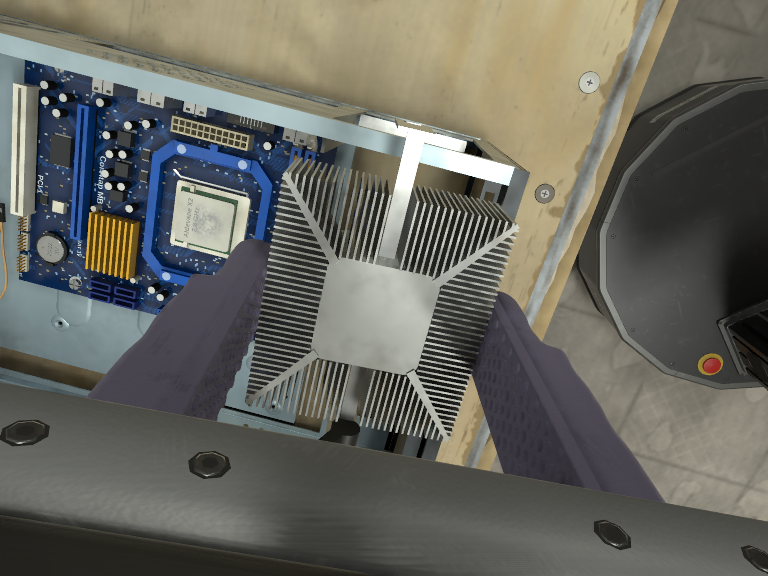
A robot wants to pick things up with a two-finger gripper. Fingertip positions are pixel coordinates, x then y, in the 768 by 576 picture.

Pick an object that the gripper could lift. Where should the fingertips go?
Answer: [[701, 353], [719, 375]]

